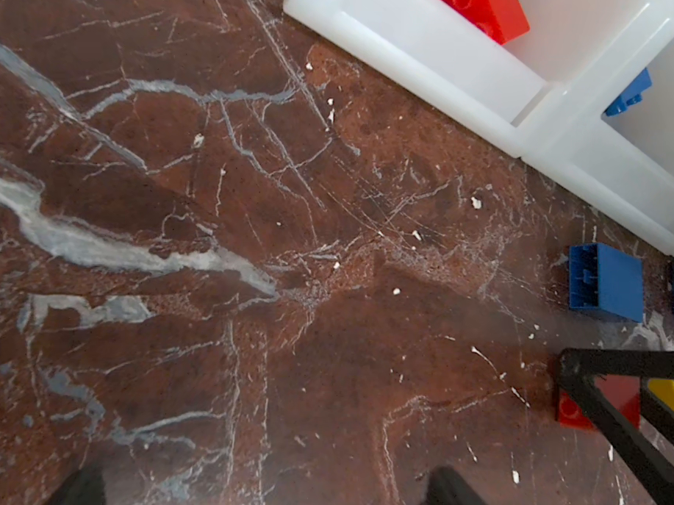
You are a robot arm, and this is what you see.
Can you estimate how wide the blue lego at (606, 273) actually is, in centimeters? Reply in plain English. The width across the blue lego at (606, 273) works out to 3.9 centimetres.
